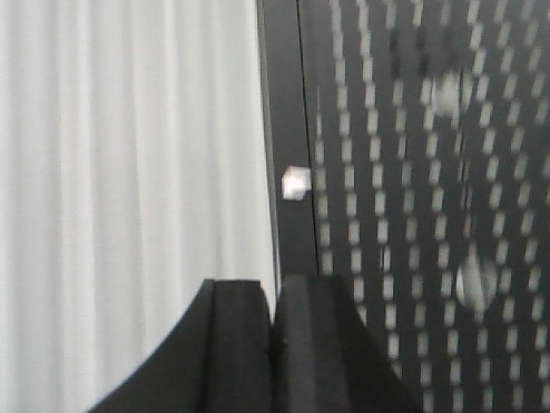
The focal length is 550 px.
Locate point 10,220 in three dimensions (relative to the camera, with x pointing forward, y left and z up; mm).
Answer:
(1039, 497, -27)

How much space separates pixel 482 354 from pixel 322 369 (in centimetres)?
23.5

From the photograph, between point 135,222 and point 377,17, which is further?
point 135,222

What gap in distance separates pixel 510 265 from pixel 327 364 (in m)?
0.23

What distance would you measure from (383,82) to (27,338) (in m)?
0.96

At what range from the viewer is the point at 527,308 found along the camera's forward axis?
0.29 metres

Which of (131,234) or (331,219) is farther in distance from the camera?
(131,234)

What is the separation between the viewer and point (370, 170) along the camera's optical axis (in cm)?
29.3

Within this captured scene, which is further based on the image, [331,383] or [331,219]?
[331,219]

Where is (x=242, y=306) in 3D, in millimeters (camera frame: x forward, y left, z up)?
(101, 6, -18)

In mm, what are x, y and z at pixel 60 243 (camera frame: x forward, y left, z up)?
(1024, 397, -68)

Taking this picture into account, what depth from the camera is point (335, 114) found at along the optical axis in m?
0.29

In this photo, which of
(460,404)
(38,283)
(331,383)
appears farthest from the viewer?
(38,283)

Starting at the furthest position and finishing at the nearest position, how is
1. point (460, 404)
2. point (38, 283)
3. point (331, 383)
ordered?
point (38, 283)
point (460, 404)
point (331, 383)

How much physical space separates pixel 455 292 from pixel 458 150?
74 millimetres

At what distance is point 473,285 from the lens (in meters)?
0.29

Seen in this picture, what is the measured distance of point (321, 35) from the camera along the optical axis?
0.961 ft

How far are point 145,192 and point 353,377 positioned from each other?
3.285 ft

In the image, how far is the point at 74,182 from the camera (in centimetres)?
104.1

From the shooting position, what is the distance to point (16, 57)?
1041mm

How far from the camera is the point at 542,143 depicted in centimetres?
29.2

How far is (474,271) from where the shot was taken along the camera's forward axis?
0.29 meters
